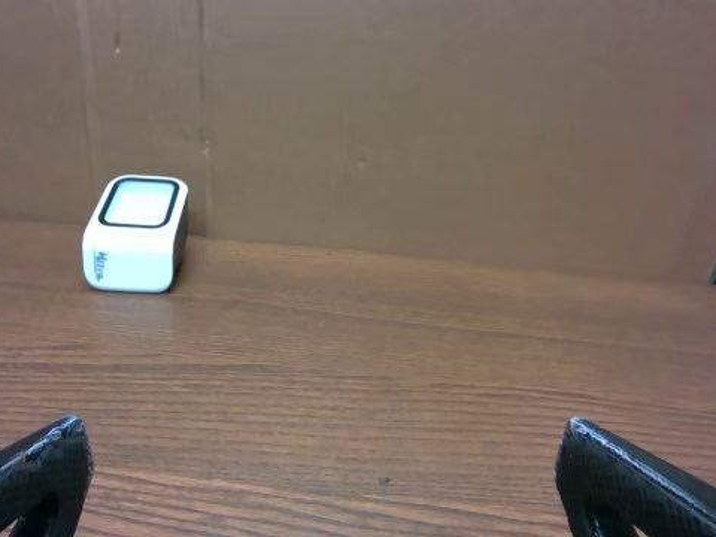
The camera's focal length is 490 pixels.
Prompt: I need to know which is nearer the camera, the point at (633, 481) or the brown cardboard wall at (445, 121).
A: the point at (633, 481) B: the brown cardboard wall at (445, 121)
Response: A

Prompt: So how far is the point at (136, 473) from the brown cardboard wall at (445, 121)?
A: 0.48 m B: 0.98 m
Response: A

Prompt: is the camera less than 1.2 m away from the point at (600, 324)
A: No B: Yes
Response: B

Prompt: If I'm looking through this camera, how far away is the point at (33, 370)?
A: 0.17 m B: 0.36 m
Response: B

Prompt: Report the depth value at the point at (72, 315).
A: 0.79 m B: 0.43 m
Response: B

Prompt: How much is the distance from the point at (72, 315) to the point at (33, 370)?
A: 0.08 m B: 0.05 m
Response: A

Prompt: How big is the depth gap between the point at (249, 199) and the point at (136, 473)?
A: 0.33 m B: 0.11 m C: 0.06 m D: 0.19 m
Response: A

Prompt: Tell me how far into the scene the point at (487, 318) sits, measured from the camera.
A: 0.53 m B: 0.83 m
Response: A

